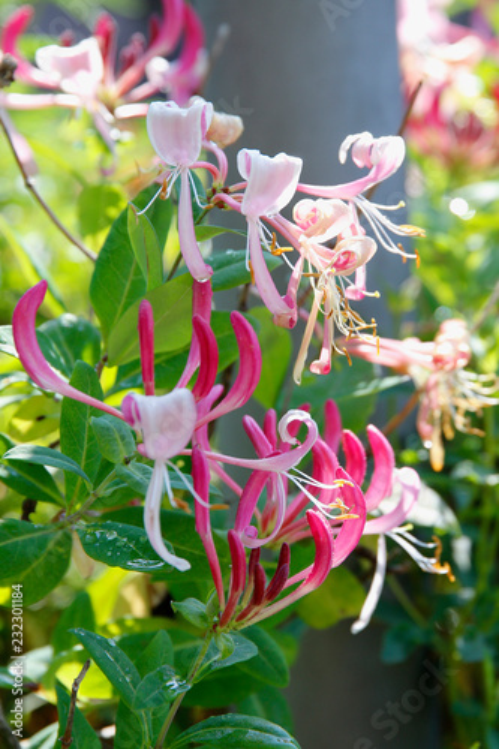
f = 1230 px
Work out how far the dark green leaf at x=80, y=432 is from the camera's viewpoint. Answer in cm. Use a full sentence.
The estimated depth of the dark green leaf at x=80, y=432 from the camera is 22.9 cm.
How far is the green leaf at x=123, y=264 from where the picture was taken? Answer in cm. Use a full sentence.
Measured from the camera, the green leaf at x=123, y=264 is 24.8 cm away.
